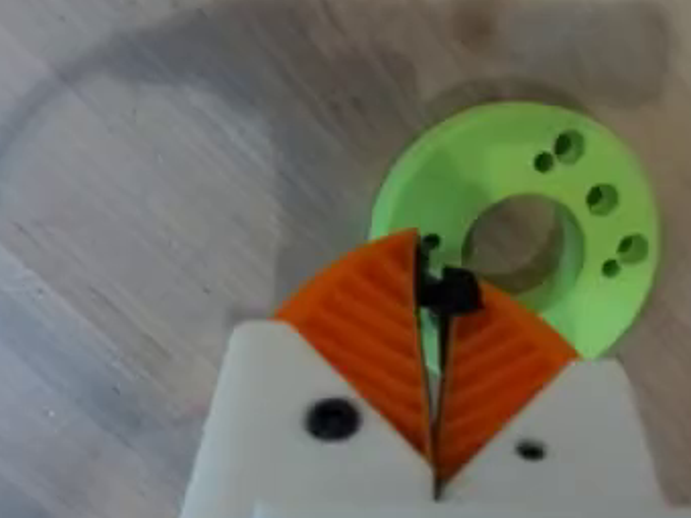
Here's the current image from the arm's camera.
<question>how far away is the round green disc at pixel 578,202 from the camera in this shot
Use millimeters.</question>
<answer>about 213 mm</answer>
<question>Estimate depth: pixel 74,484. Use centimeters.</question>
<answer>about 24.5 cm</answer>
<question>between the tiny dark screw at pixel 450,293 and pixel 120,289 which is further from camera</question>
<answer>pixel 120,289</answer>
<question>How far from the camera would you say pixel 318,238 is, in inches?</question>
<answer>about 9.0 in</answer>
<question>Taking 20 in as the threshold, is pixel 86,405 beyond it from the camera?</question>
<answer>no</answer>
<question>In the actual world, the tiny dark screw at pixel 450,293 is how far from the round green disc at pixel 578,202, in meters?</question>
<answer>about 0.062 m</answer>
